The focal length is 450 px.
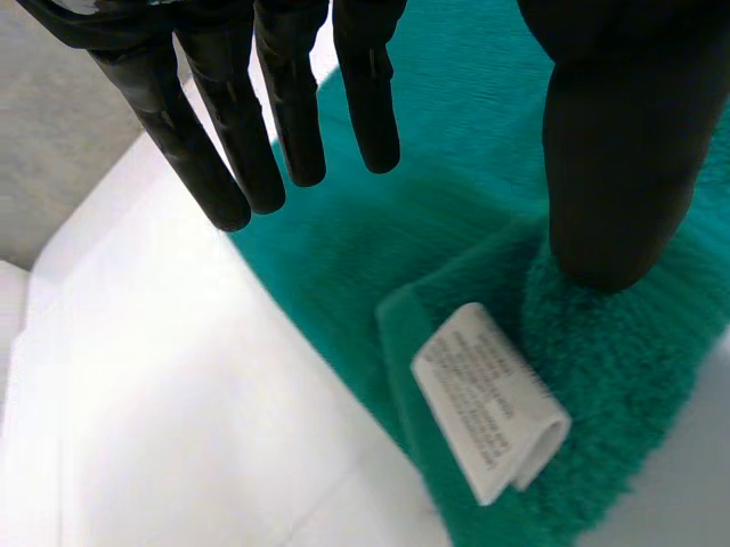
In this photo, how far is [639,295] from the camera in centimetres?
13.0

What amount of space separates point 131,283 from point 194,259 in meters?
0.079

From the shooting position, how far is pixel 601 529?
112 mm

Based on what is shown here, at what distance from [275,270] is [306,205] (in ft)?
0.134

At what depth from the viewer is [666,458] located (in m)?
0.112

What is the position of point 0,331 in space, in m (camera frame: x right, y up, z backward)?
(-0.368, -0.054, -0.447)

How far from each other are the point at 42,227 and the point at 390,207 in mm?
545

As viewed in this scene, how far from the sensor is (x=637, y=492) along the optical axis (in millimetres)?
112

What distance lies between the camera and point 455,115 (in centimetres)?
21.6

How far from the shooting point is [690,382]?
0.117 metres

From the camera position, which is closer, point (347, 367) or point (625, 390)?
point (625, 390)

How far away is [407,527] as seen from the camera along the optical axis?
0.454 feet

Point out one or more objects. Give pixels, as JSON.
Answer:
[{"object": "white care label", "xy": [491, 416]}]

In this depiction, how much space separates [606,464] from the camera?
0.116m

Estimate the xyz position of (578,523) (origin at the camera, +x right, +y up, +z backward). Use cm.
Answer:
(5.4, -6.3, -11.4)

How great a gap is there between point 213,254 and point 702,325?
25.7cm

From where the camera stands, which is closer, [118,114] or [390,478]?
[390,478]

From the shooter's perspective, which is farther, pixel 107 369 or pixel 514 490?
pixel 107 369
